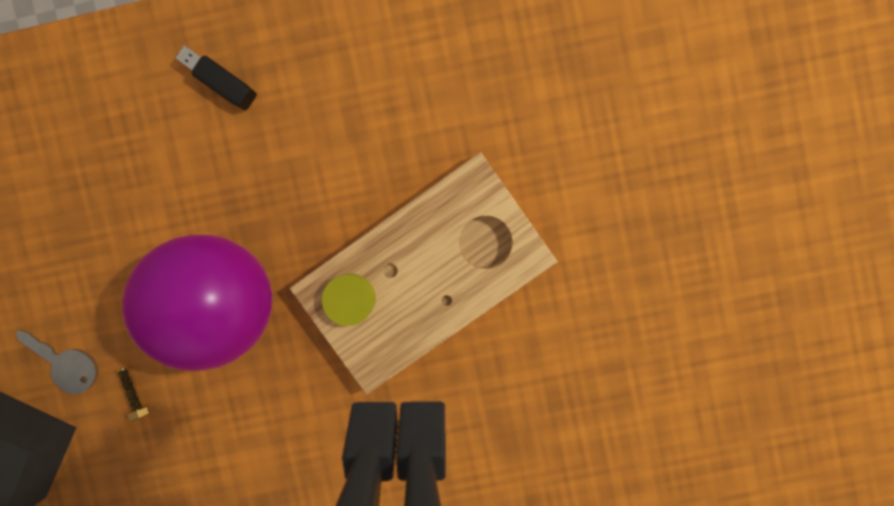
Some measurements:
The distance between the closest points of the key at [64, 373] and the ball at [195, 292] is 2.3 inches.
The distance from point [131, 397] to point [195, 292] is 4.3 inches.
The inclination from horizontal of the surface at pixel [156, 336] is 22 degrees.
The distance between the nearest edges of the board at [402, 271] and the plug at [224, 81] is 3.6 inches.
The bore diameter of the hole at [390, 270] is 0.3 inches.
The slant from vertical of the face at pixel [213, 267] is 40 degrees.
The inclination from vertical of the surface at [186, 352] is 54 degrees.
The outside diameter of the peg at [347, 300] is 1.0 inches.
